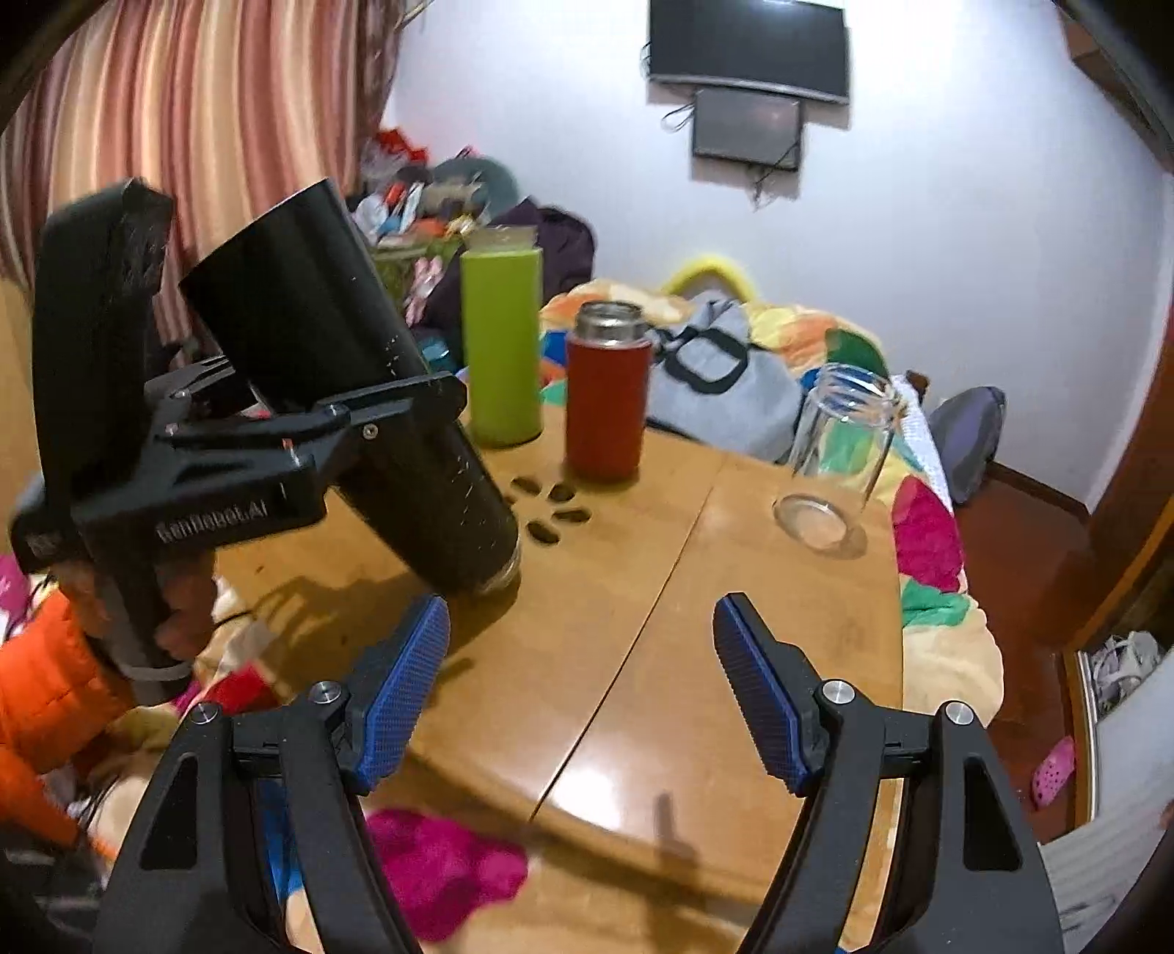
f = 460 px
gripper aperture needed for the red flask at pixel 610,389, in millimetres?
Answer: 57 millimetres
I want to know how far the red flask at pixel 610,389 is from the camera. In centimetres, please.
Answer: 30.0 centimetres
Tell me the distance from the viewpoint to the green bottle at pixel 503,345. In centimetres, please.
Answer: 33.8 centimetres
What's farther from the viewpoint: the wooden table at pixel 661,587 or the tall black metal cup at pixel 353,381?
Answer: The wooden table
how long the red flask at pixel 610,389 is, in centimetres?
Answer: 13.6 centimetres
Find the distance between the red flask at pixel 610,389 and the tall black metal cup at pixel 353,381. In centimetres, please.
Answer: 19.7 centimetres
